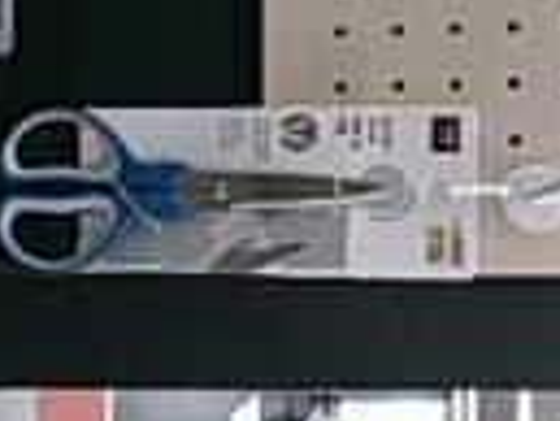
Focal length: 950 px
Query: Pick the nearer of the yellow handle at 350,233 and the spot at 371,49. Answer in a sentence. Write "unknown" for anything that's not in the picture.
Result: unknown
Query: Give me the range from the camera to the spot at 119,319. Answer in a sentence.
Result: The estimated depth of the spot at 119,319 from the camera is 20.4 inches.
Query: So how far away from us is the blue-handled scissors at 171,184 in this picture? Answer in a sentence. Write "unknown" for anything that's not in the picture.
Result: Relative to the camera, the blue-handled scissors at 171,184 sits at a depth of 16.0 inches.
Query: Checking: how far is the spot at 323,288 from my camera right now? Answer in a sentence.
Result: The camera is separated from the spot at 323,288 by 20.1 inches.
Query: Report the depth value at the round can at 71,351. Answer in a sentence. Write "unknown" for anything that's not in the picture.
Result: unknown
